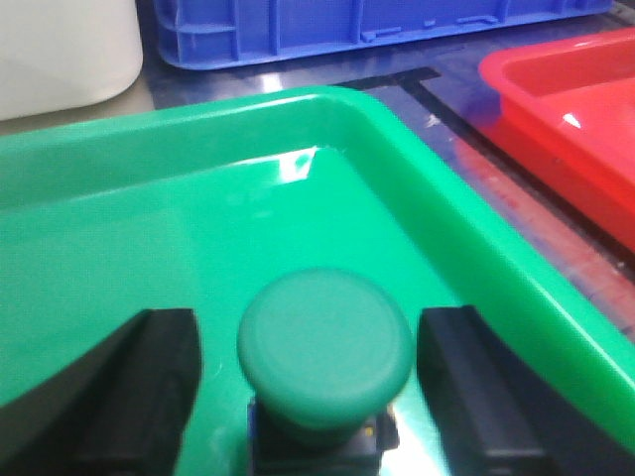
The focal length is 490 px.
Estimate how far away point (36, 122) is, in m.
0.298
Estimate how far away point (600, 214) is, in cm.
24.8
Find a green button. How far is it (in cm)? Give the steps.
Location: (324, 341)
Opposite edges: (256, 393), (393, 302)
Apparent size = sqrt((393 - 256)^2 + (393 - 302)^2) = 164 px
Physical size ≈ 3.8 cm
Distance = focal length * physical size / apparent size = 490 * 3.8 / 164 = 11.4 cm
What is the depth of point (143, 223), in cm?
24.0
